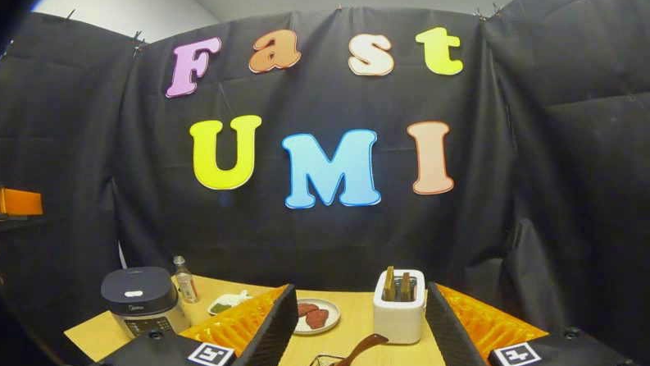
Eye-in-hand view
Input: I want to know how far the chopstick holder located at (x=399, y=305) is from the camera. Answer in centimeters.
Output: 51 centimeters
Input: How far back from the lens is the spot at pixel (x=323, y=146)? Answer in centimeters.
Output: 95 centimeters
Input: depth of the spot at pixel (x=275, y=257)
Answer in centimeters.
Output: 96 centimeters
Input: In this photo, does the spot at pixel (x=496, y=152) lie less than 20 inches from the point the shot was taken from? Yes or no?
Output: No
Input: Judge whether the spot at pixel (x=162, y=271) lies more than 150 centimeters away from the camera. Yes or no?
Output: No
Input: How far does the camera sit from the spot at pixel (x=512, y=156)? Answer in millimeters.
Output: 831 millimeters
